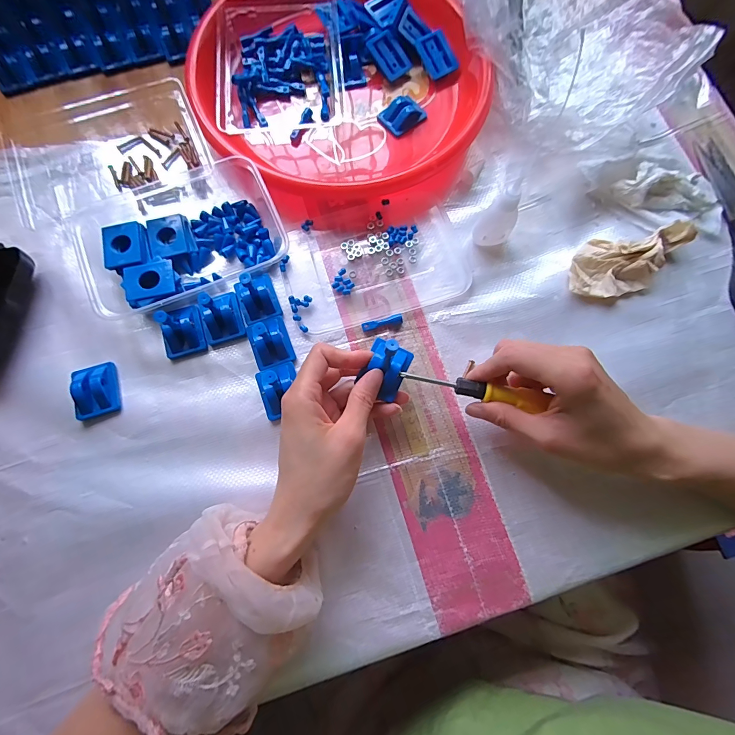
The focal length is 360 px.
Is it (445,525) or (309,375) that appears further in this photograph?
(445,525)

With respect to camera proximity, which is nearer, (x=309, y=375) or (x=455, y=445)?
(x=309, y=375)

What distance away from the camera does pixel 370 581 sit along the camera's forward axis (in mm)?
281

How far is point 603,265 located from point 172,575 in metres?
0.412

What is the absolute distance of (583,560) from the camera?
0.288m

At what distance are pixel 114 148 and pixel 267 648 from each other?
1.544 ft

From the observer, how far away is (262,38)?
0.396 metres

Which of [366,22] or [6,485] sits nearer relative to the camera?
[6,485]

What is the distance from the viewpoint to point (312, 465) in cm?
23.7

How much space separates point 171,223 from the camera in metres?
0.340

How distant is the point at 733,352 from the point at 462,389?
27.2 centimetres

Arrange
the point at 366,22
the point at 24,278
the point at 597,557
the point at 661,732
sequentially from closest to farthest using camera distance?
the point at 661,732
the point at 597,557
the point at 24,278
the point at 366,22

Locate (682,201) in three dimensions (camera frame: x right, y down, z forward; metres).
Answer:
(0.308, -0.162, 0.356)

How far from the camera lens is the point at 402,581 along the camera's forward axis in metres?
0.281

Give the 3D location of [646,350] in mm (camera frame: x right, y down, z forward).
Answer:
(253, -15, 331)

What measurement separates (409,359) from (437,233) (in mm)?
143

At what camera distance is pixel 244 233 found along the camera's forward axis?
13.62 inches

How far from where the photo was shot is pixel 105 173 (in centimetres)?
37.1

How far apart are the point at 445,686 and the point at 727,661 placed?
1.373 m

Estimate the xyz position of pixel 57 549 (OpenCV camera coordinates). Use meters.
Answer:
(-0.238, 0.140, 0.281)

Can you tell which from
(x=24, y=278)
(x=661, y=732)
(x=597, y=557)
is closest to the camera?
(x=661, y=732)

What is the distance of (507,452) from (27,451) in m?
0.398

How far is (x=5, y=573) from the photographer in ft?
0.906
